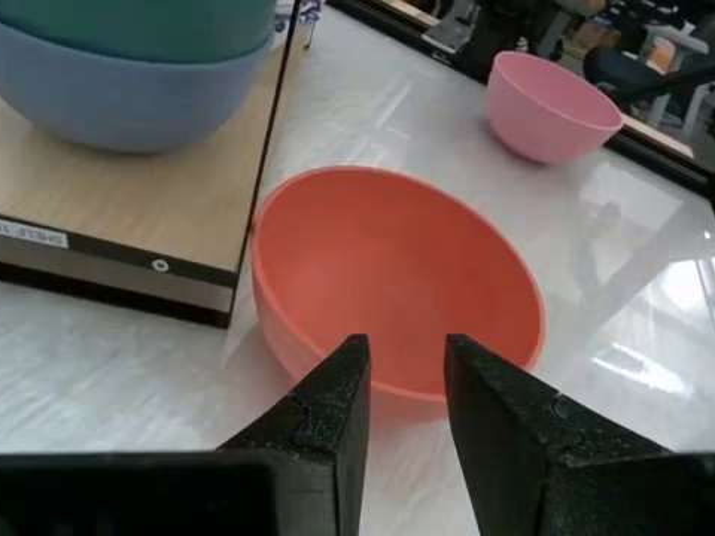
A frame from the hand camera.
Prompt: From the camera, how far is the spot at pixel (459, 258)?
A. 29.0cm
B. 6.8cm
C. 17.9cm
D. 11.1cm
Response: A.

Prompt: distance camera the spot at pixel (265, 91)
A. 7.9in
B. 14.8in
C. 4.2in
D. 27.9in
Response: B.

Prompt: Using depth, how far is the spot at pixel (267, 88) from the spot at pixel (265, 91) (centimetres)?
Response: 0.6cm

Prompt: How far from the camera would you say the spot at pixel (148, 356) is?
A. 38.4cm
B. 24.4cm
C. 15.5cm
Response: B.

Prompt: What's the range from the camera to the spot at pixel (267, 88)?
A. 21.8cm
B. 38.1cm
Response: B.

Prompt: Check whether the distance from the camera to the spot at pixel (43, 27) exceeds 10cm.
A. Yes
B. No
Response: A.

